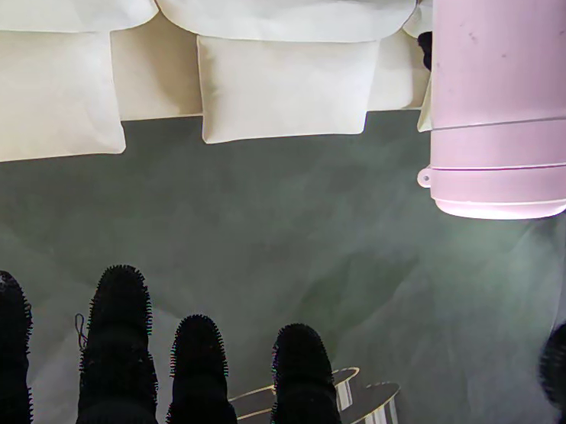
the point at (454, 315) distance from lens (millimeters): 1017
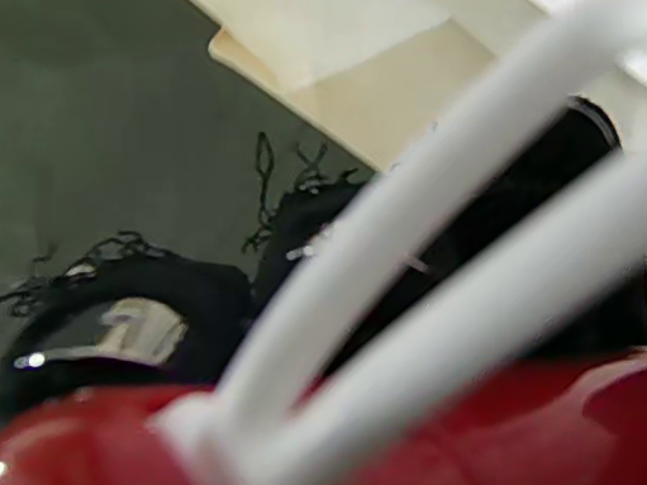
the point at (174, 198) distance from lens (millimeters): 566
